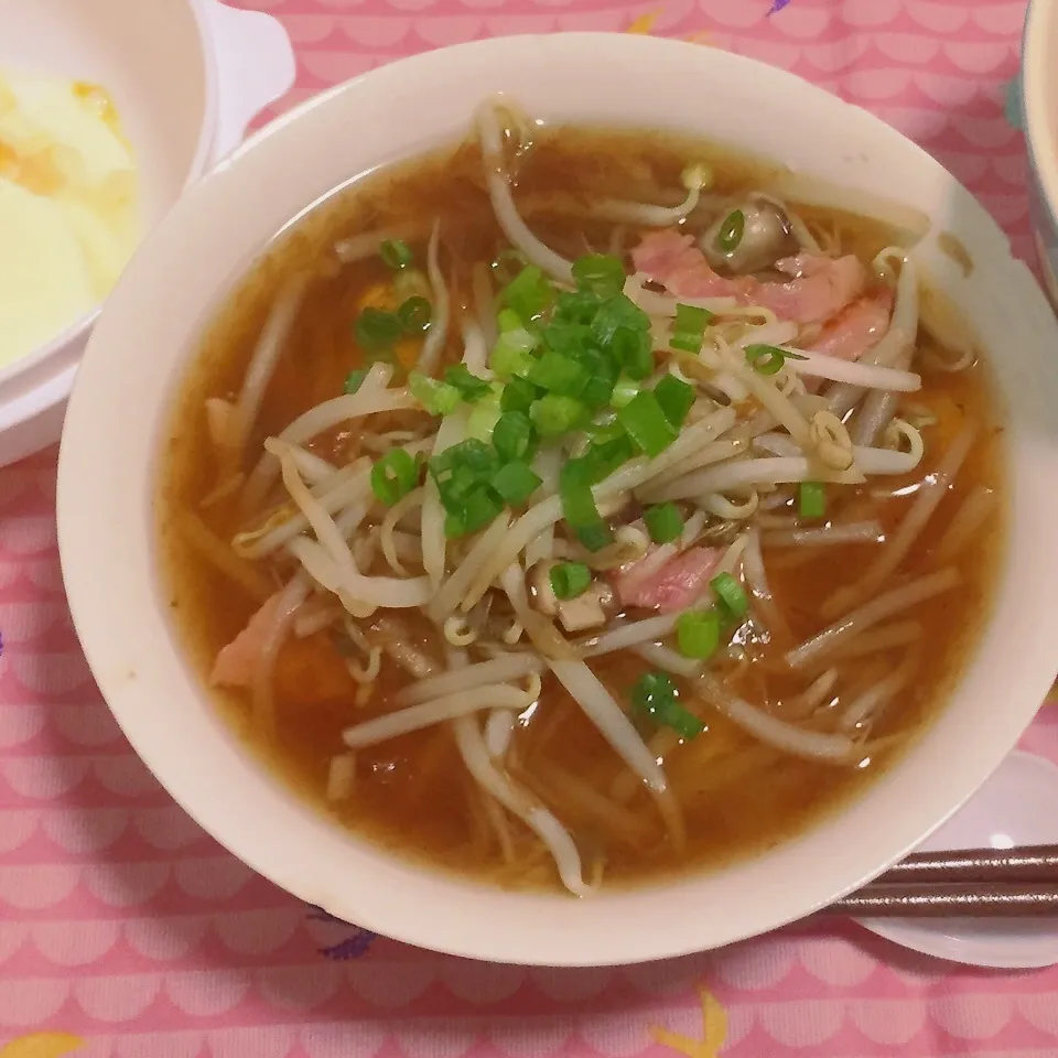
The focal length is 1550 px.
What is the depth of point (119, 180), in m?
0.381
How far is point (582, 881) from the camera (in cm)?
28.9
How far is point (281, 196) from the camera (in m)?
0.319
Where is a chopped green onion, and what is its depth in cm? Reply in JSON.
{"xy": [582, 507], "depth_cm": 28.6}
